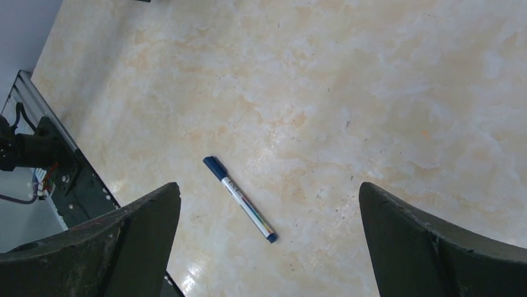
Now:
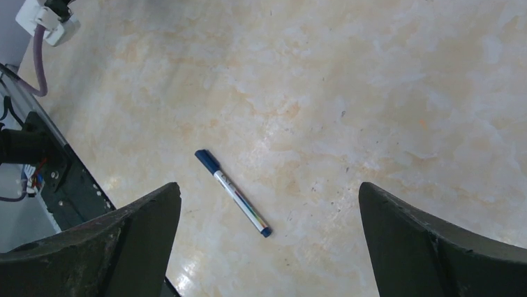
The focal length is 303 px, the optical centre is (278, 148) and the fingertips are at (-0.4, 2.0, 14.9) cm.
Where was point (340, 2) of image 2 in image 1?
[346, 16]
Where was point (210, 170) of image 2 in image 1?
[218, 176]
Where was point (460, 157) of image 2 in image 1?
[461, 167]
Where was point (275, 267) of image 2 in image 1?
[280, 272]
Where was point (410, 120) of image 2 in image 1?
[413, 131]
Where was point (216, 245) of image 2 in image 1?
[223, 250]
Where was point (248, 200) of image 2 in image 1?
[254, 206]
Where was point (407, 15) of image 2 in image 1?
[410, 29]
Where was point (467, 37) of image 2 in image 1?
[468, 51]
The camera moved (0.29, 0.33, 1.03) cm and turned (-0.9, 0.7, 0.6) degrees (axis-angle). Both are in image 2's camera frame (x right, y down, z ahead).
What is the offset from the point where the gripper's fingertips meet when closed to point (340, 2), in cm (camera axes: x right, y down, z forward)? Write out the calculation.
Match in image 1: (346, 16)
Lens distortion: small
With the camera's turn undone = (346, 16) rotated by (0.9, -0.7, -0.6) degrees = (341, 10)
Parallax in y = 10 - 2 = 8 px, too small to triangulate
Depth by eye ≈ 32.0 cm
Right of the camera ≈ 6.7 cm
Down from the camera ≈ -15.5 cm
From the fingertips = (right, down, depth) - fingertips = (6.7, -15.5, 32.0) - (-0.4, 2.0, 14.9) = (7.1, -17.5, 17.1) cm
Would the fingertips close on that exact spot? no
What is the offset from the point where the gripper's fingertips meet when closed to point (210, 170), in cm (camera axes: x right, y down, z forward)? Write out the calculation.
Match in image 1: (218, 176)
Lens distortion: small
With the camera's turn undone = (218, 176) rotated by (0.9, -0.7, -0.6) degrees = (214, 172)
Parallax in x = 214 - 210 = 4 px, too small to triangulate
Depth by eye ≈ 37.2 cm
Right of the camera = (x - centre x) × depth / focal length = (210 - 278) × 37.2 / 303 = -8.3 cm
Down from the camera = (y - centre y) × depth / focal length = (170 - 148) × 37.2 / 303 = 2.7 cm
From the fingertips = (right, down, depth) - fingertips = (-8.3, 2.7, 37.2) - (-0.4, 2.0, 14.9) = (-7.9, 0.7, 22.3) cm
Would the fingertips close on that exact spot? no
